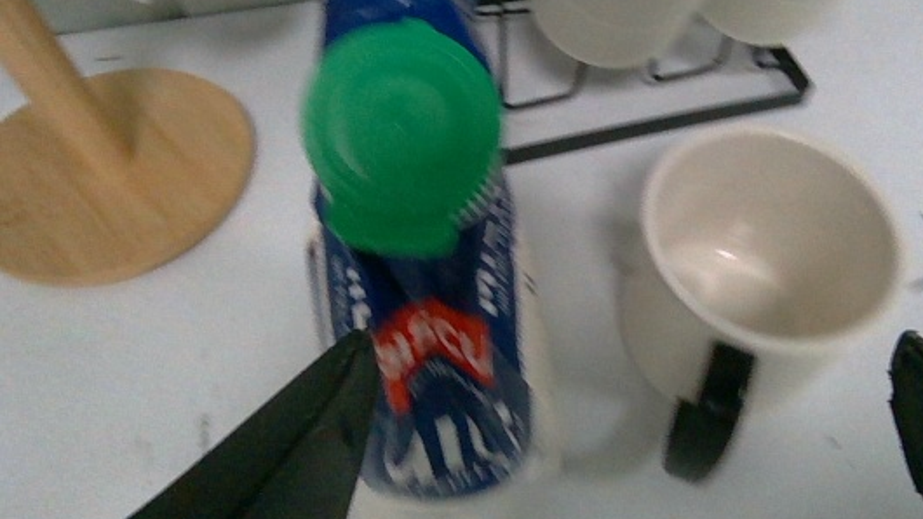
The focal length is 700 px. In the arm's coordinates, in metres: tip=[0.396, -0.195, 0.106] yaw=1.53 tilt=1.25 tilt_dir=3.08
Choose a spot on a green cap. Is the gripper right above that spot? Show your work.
Green cap: at (399, 136)
Spot straight below the gripper: below the picture
Gap right in the picture ~ -0.034 m
Gap up in the picture ~ 0.022 m
Picture right, in the arm's axes = (cos(yaw), sin(yaw)) = (cos(1.53), sin(1.53)) = (0.041, 0.999)
Picture up, in the arm's axes = (-sin(yaw), cos(yaw)) = (-0.999, 0.041)
Move = gap right * picture right + gap up * picture up = -0.034 * (0.041, 0.999) + 0.022 * (-0.999, 0.041) = (-0.023, -0.033) m
New position = tip + move = (0.396, -0.195) + (-0.023, -0.033) = (0.373, -0.228) m
Distance to move = sqrt((-0.023)**2 + (-0.033)**2) = 0.040 m
Lined up (within 0.02 m)? 0.040 >= 0.02, so no
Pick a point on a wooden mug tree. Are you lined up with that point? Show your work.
Wooden mug tree: at (103, 169)
Spot straight below the gripper: below the picture
Gap right in the picture ~ -0.202 m
Gap up in the picture ~ 0.160 m
Picture right, in the arm's axes = (cos(yaw), sin(yaw)) = (cos(1.53), sin(1.53)) = (0.041, 0.999)
Picture up, in the arm's axes = (-sin(yaw), cos(yaw)) = (-0.999, 0.041)
Move = gap right * picture right + gap up * picture up = -0.202 * (0.041, 0.999) + 0.160 * (-0.999, 0.041) = (-0.168, -0.195) m
New position = tip + move = (0.396, -0.195) + (-0.168, -0.195) = (0.228, -0.390) m
Distance to move = sqrt((-0.168)**2 + (-0.195)**2) = 0.257 m
Lined up (within 0.02 m)? 0.257 >= 0.02, so no
